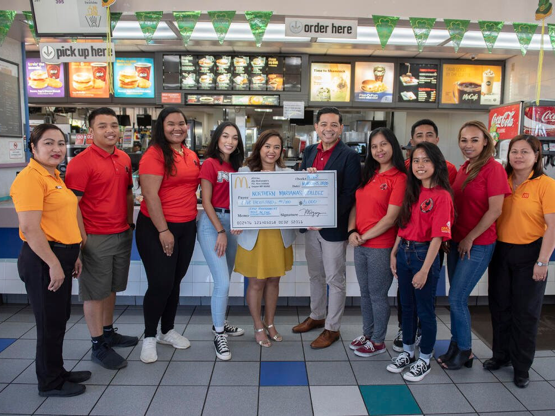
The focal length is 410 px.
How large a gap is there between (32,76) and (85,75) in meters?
0.82

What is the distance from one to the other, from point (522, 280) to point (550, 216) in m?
0.45

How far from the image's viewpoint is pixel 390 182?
2.74m

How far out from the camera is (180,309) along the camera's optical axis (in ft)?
13.0

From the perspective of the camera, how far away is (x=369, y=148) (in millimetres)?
2831

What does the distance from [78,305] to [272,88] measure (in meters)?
3.98

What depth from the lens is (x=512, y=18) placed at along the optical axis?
3766mm

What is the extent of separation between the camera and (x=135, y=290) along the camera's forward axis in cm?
391

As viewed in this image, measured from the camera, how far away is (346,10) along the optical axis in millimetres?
3786

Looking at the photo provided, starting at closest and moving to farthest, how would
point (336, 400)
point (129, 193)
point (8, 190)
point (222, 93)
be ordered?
point (336, 400) → point (129, 193) → point (8, 190) → point (222, 93)

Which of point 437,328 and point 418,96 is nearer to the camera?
point 437,328

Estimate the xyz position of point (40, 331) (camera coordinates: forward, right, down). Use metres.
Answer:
(2.41, -1.38, 0.72)

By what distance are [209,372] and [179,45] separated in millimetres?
4065

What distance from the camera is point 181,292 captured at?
153 inches

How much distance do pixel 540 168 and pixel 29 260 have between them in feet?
10.3

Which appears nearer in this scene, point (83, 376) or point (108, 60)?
point (83, 376)

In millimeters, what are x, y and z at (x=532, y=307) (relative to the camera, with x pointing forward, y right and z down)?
(2580, 1640, 642)

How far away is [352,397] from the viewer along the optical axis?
8.24 feet

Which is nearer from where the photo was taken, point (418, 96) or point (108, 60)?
point (108, 60)

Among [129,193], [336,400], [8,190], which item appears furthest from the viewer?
[8,190]

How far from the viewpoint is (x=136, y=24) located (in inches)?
167

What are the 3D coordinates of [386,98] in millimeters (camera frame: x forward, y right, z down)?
(6269, 1690, -1692)

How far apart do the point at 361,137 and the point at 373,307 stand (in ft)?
13.9
